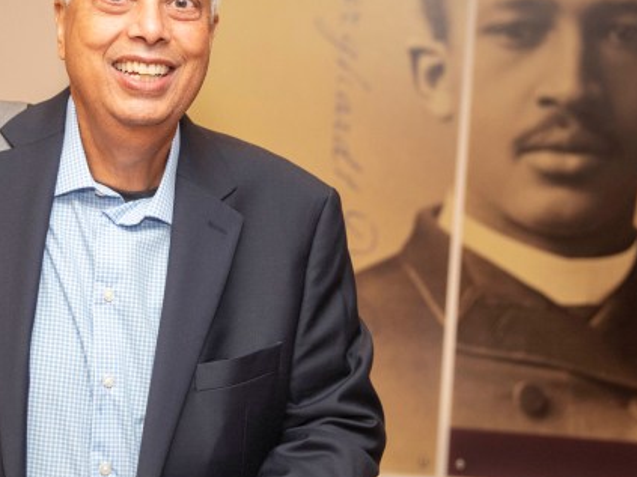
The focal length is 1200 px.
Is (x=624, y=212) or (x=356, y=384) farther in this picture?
(x=624, y=212)

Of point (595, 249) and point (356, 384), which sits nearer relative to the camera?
point (356, 384)

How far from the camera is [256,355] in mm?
1479

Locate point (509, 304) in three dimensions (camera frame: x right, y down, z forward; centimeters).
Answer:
(57, 20, 362)

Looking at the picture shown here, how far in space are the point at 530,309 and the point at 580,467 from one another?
499mm

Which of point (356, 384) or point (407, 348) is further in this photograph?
point (407, 348)

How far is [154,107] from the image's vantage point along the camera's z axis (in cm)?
143

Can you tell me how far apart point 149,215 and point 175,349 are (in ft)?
0.61

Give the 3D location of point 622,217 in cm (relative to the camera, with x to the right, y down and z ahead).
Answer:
(89, -6, 356)

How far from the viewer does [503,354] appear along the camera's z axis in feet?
11.9

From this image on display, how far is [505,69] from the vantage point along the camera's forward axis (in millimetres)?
3539

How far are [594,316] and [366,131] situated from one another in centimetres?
87

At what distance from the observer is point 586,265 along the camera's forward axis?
11.7 feet

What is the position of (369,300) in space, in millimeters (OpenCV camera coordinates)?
(154, 186, 3644)

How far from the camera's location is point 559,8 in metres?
3.50

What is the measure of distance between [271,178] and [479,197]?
2087mm

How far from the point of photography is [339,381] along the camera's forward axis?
5.18 feet

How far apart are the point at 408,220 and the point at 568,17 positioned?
0.75m

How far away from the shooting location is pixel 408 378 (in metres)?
3.66

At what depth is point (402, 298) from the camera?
12.0ft

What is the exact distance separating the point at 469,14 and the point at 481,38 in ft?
0.26
